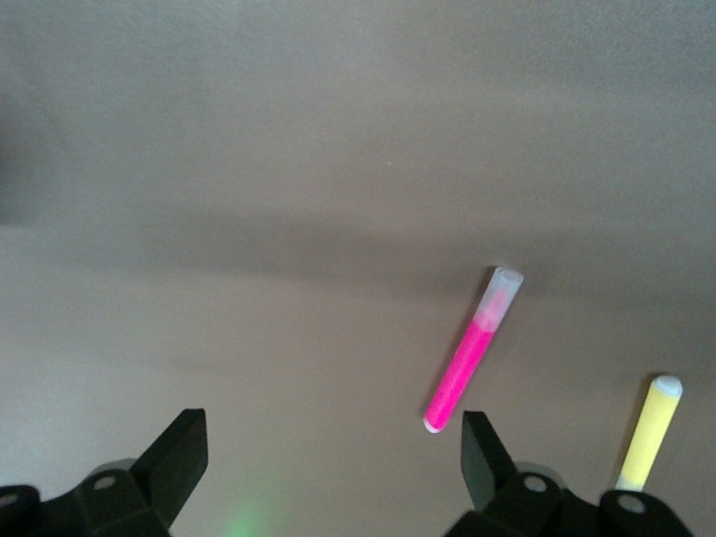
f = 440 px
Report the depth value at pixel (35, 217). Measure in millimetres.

approx. 262 mm

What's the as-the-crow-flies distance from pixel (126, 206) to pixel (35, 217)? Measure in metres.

approx. 0.064 m

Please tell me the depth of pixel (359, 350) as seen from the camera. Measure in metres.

approx. 0.286 m

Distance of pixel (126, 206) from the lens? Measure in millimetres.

approx. 250 mm

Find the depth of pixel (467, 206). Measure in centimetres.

approx. 22.4 cm

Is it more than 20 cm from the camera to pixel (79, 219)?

yep

